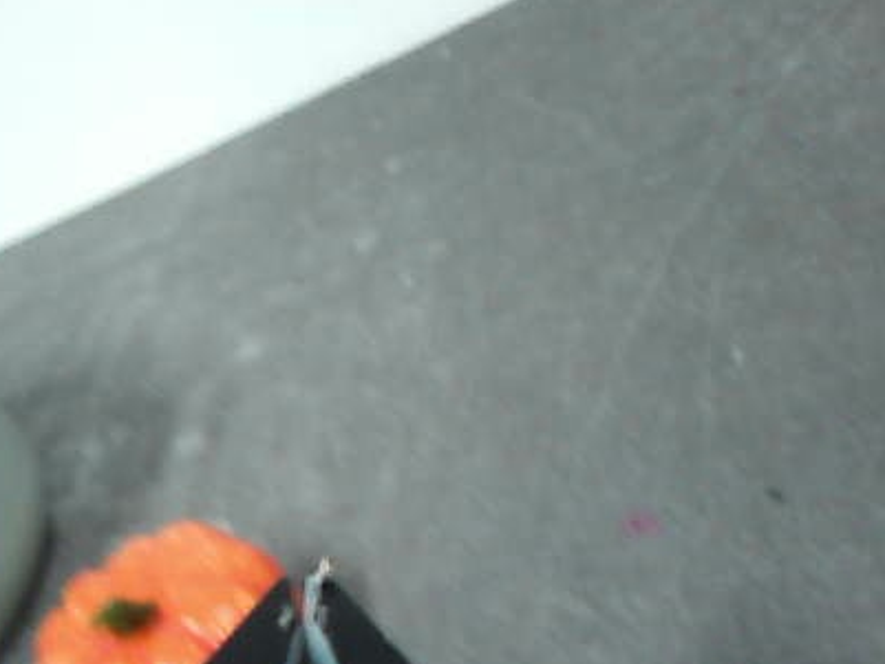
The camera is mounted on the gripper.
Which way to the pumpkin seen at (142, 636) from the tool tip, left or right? left
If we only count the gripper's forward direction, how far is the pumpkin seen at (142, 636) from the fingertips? 11.9 centimeters
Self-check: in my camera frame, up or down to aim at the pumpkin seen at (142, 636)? down
